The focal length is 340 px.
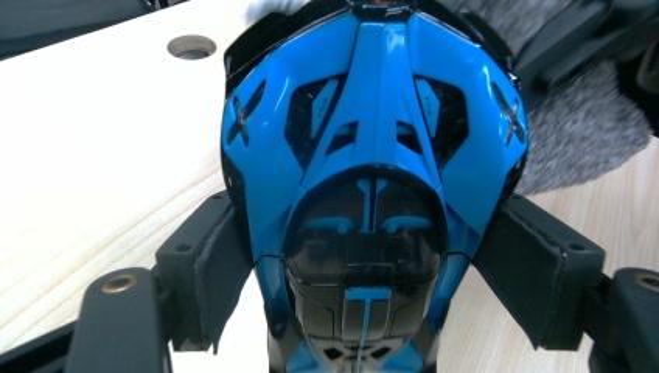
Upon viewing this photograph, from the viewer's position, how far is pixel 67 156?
252 mm

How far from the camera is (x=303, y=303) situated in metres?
0.082

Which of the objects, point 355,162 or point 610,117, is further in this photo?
point 610,117

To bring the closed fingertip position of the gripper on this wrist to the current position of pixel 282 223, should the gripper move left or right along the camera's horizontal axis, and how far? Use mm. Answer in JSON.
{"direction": "left", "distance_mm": 20}

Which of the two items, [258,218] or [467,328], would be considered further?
[467,328]

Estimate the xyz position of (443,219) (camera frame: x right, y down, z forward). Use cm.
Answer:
(2.4, 0.7, 7.2)

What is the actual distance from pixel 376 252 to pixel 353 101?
1.31 inches

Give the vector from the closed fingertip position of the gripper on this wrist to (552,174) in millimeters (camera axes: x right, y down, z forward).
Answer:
(72, -12, 9)

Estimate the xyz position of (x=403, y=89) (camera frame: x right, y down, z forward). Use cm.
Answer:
(1.4, -1.8, 6.2)

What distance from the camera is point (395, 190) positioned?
69 mm

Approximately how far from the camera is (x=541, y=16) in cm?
11.0

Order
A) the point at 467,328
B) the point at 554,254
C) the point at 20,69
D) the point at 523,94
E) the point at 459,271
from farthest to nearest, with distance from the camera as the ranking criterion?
1. the point at 20,69
2. the point at 467,328
3. the point at 523,94
4. the point at 459,271
5. the point at 554,254

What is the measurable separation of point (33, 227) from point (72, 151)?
67mm

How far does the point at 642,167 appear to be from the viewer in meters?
0.344

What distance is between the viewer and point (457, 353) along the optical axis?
204mm

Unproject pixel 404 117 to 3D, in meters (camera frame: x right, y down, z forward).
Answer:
(0.014, -0.013, 0.064)

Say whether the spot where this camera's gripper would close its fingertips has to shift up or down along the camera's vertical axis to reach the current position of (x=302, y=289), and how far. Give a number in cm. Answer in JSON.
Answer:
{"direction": "down", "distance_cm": 1.7}

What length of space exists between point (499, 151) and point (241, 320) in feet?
0.585

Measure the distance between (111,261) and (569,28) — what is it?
251 mm

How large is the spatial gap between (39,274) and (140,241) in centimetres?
5.5

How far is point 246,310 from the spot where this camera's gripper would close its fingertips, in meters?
0.125

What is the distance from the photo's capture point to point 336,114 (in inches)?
2.56

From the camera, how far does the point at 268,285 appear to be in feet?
0.279

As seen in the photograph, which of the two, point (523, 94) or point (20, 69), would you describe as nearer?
point (523, 94)

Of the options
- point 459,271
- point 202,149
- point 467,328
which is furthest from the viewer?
point 202,149

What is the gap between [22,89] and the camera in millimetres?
287
